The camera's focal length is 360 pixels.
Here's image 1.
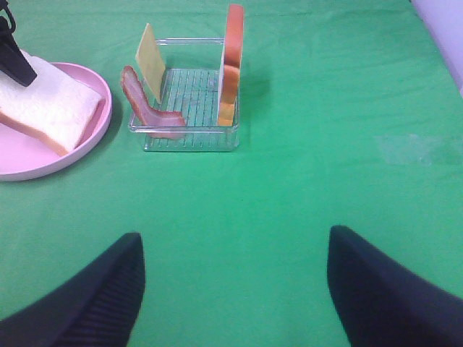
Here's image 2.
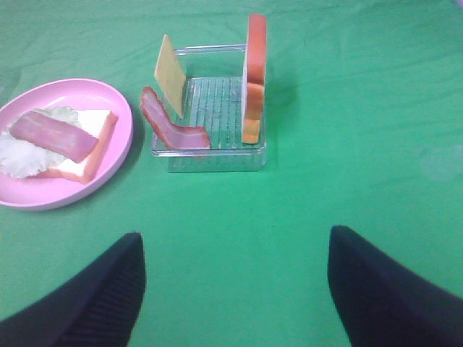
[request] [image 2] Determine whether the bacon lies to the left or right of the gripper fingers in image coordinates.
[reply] left
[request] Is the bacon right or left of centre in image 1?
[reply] left
